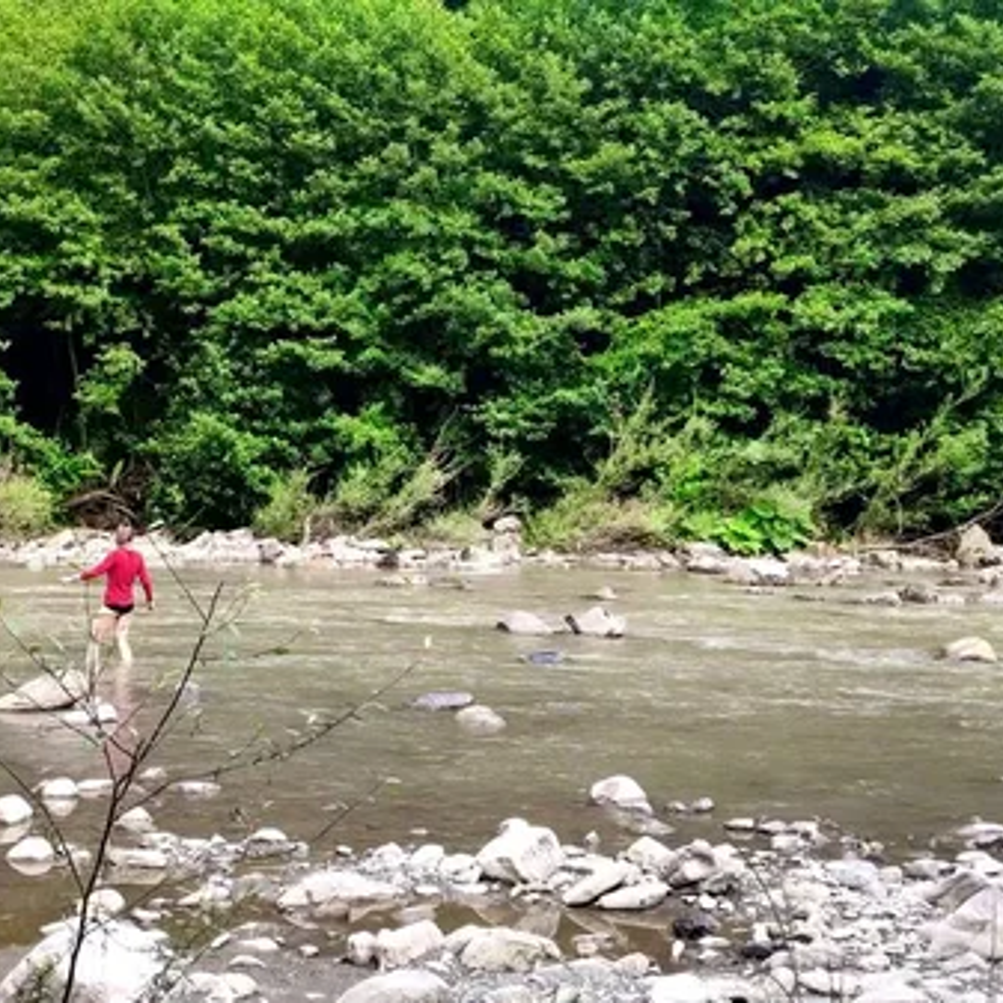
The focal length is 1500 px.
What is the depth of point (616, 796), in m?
7.527
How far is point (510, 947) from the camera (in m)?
5.254
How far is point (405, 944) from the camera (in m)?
5.305
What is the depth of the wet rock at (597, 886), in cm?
597.5
